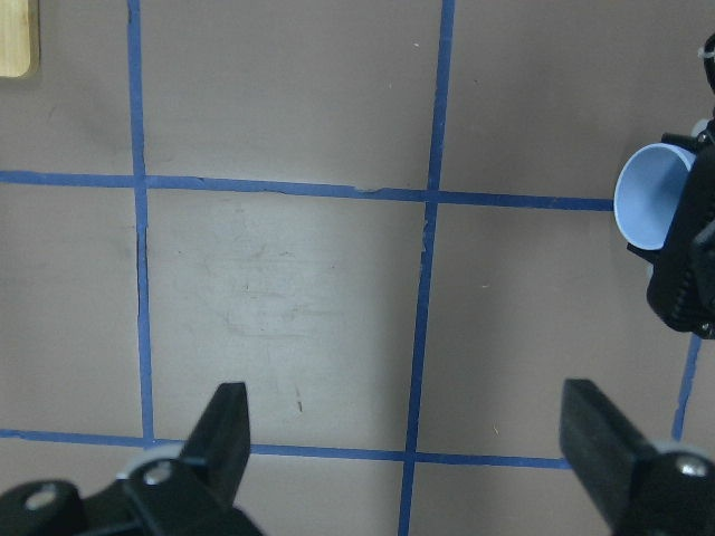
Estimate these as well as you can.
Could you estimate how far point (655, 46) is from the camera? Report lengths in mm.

402

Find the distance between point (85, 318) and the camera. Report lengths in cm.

45.2

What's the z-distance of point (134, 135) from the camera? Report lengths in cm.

41.9

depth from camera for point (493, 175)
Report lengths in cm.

42.4

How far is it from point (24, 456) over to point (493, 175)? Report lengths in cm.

49.1

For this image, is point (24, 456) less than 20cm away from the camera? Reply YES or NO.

NO

